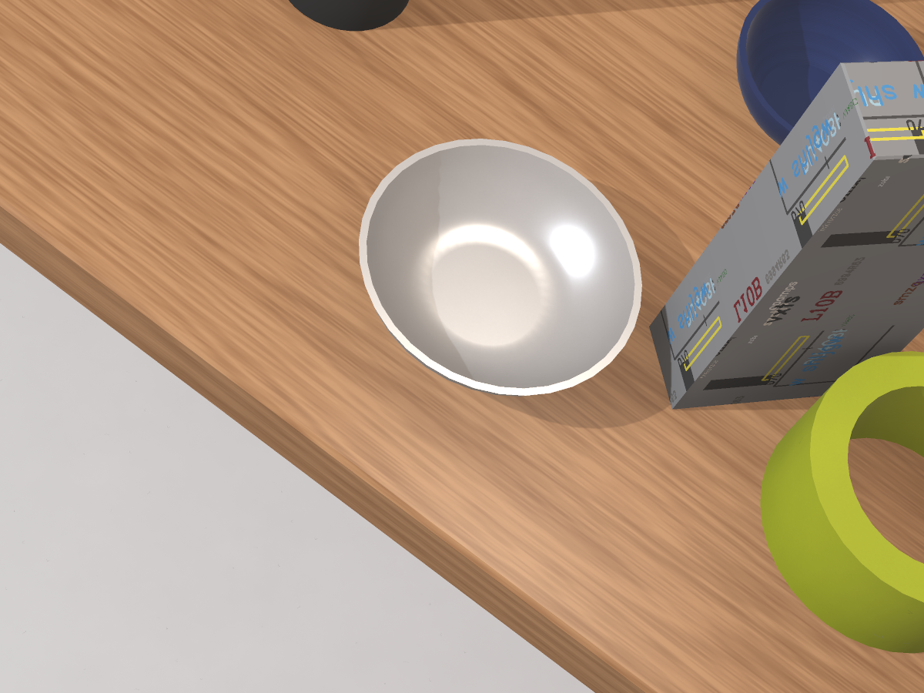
The breadth of the bowl @ (500, 267) is about 0.112 meters.
The z-distance from the camera to the box is 0.676 meters.
